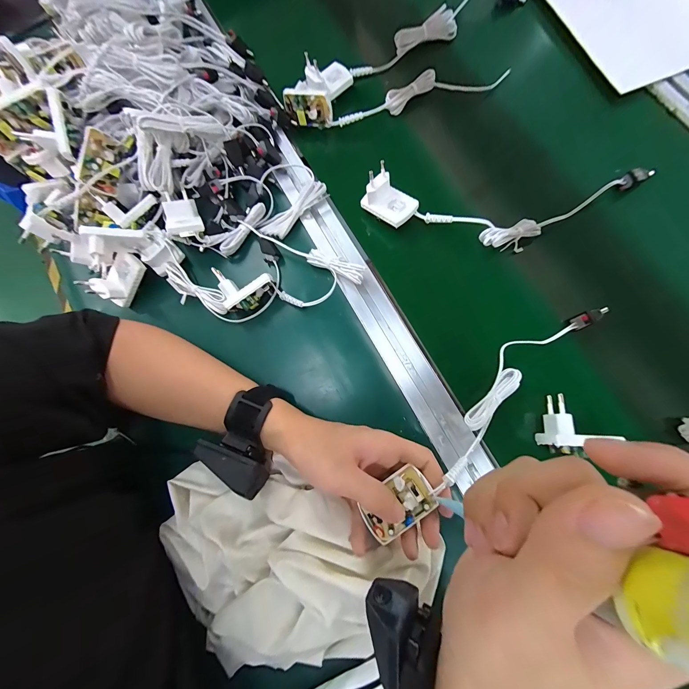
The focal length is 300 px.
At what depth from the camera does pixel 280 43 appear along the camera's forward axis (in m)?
0.69

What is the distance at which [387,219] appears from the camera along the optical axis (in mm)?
334

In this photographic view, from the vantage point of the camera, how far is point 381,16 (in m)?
0.73

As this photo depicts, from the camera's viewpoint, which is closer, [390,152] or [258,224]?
[258,224]

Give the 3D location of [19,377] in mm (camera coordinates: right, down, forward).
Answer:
(-227, 23, 210)

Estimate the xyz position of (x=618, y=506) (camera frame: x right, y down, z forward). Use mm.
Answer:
(74, 43, 81)

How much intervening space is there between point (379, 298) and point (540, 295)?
206 millimetres

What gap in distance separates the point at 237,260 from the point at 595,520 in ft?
1.27

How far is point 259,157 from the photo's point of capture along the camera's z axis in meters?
0.37

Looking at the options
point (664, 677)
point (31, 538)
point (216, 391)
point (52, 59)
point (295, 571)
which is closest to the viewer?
point (664, 677)

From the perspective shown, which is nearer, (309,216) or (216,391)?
(216,391)

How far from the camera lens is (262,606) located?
0.26 meters

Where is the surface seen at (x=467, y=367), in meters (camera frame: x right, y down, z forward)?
(0.167, 0.032, 0.408)

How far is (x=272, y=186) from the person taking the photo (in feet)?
1.23

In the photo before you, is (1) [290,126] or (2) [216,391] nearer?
(2) [216,391]

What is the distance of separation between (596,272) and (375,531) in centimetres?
45.6

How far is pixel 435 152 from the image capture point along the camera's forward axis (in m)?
0.45

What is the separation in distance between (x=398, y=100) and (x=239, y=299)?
0.33 meters

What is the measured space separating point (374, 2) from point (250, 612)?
1.13 metres

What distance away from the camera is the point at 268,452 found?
0.29m

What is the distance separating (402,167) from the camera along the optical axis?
0.46 meters

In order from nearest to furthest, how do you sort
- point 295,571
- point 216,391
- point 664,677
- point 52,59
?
point 664,677 < point 295,571 < point 216,391 < point 52,59

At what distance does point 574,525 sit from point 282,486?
24.1 centimetres
